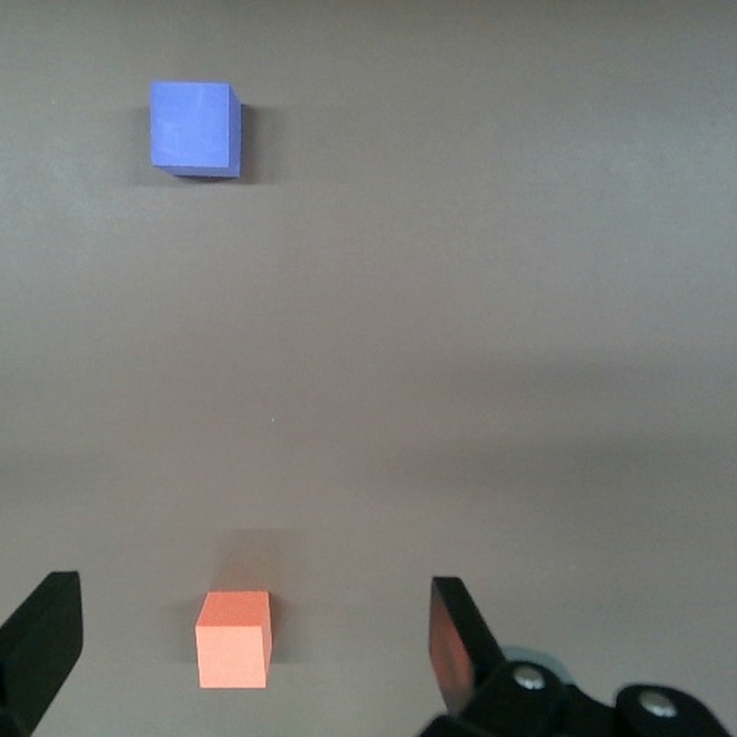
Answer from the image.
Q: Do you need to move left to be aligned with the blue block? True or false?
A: True
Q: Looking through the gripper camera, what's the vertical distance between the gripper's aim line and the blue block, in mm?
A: Up 216 mm
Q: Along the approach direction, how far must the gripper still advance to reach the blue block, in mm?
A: Around 304 mm
